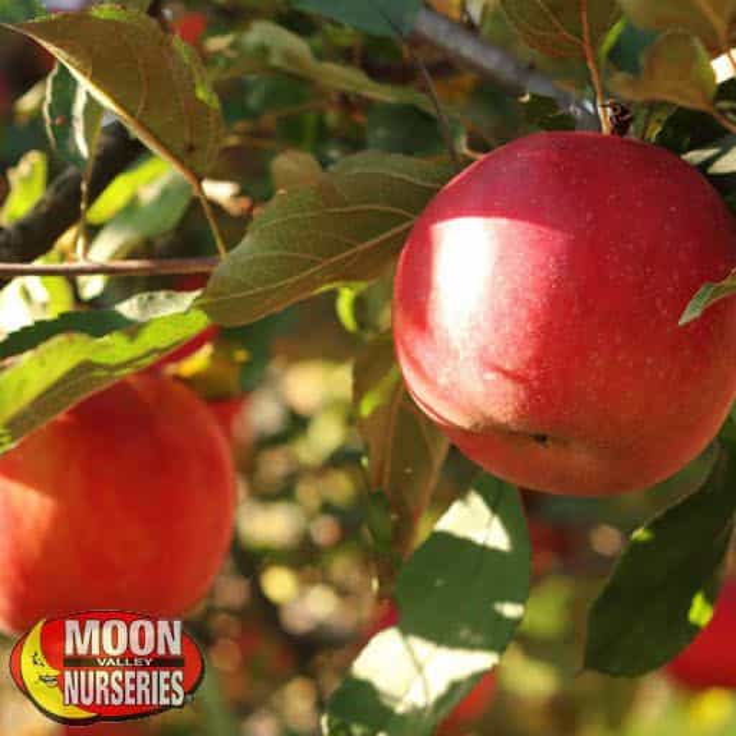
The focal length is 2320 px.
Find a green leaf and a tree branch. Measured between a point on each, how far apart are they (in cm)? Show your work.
Green leaf: pixel (322, 236), depth ≈ 51.5 cm
Tree branch: pixel (496, 63), depth ≈ 61.4 cm
Offset across the image ≈ 6.8 cm
Depth offset = 61.4 - 51.5 = 9.9 cm
Distance = sqrt(offset across the image^2 + depth offset^2) = sqrt(6.8^2 + 9.9^2) = 12.0 cm
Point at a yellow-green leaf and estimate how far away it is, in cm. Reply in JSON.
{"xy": [673, 74], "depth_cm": 47.8}
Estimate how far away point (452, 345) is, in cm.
47.9
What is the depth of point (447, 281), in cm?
47.9
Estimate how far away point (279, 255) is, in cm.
50.6
